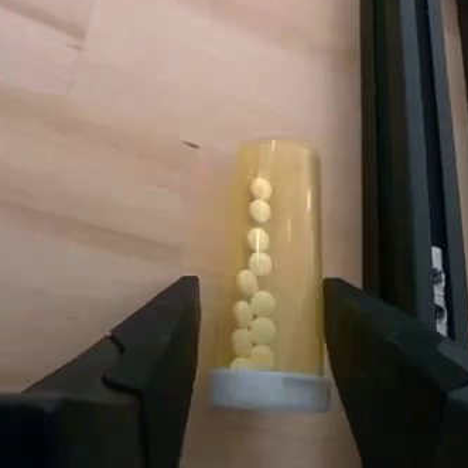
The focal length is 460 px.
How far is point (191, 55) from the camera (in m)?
0.129
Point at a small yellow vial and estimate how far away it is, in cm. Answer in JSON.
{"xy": [267, 373], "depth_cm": 8.9}
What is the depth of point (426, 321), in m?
0.113
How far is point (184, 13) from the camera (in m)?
0.132
